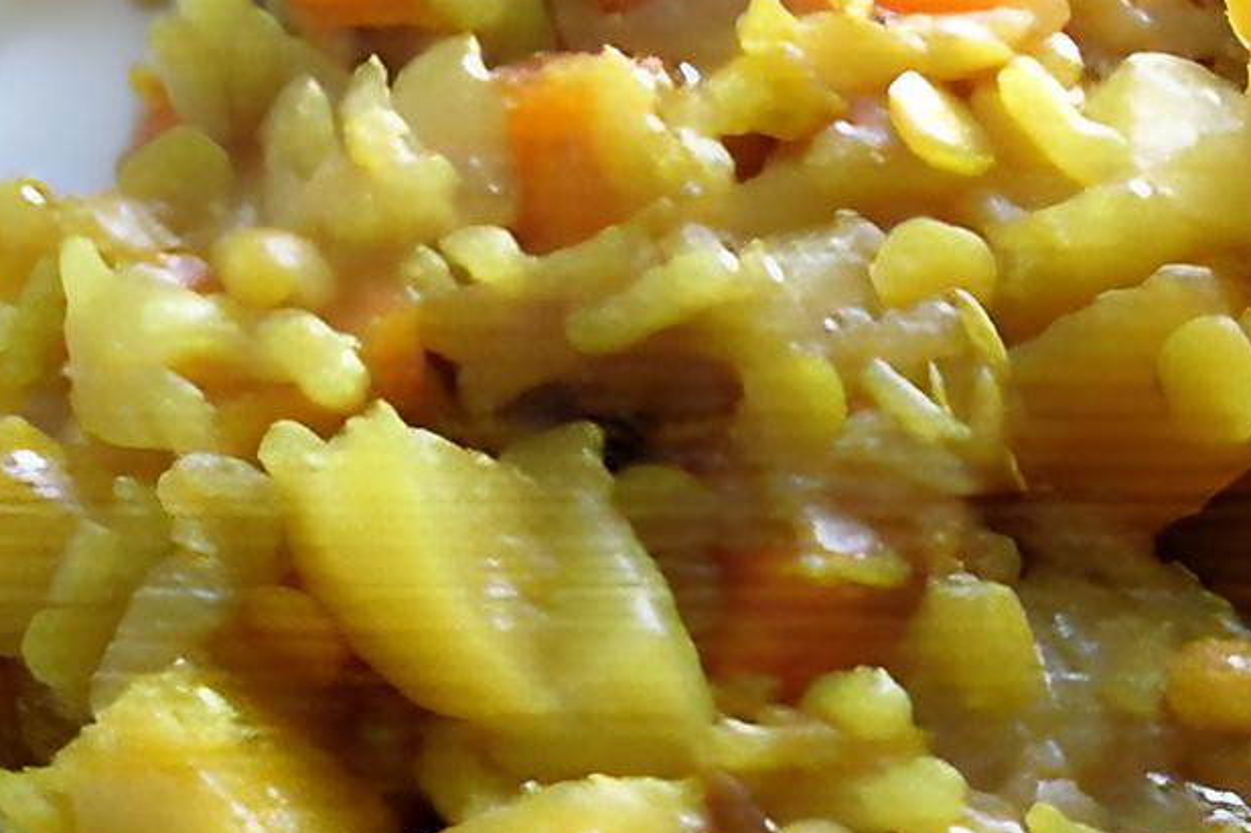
The diced parsnip located at (495, 590) has a depth from the camera of 16 cm.
